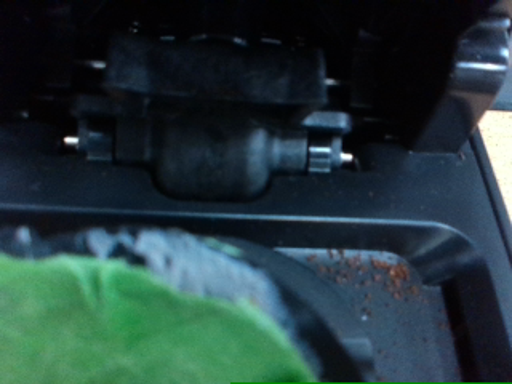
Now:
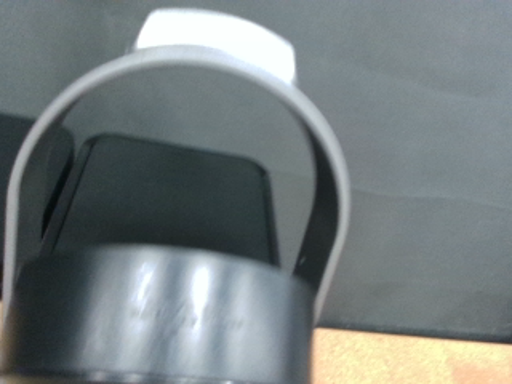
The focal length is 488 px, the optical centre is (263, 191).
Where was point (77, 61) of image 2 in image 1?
out of view
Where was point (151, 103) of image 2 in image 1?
out of view
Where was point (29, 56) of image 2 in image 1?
out of view
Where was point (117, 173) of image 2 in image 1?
out of view
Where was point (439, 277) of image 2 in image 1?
out of view
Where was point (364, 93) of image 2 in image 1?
out of view
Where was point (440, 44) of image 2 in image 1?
out of view
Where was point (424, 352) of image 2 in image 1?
out of view
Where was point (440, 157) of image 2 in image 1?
out of view
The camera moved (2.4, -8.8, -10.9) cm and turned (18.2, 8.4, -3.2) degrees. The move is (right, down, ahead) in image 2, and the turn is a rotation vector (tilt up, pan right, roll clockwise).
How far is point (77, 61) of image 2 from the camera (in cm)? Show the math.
In image 1: out of view, so can't triangulate
Estimated depth: about 42.5 cm
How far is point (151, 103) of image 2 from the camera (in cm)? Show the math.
In image 1: out of view, so can't triangulate
Estimated depth: about 44.6 cm
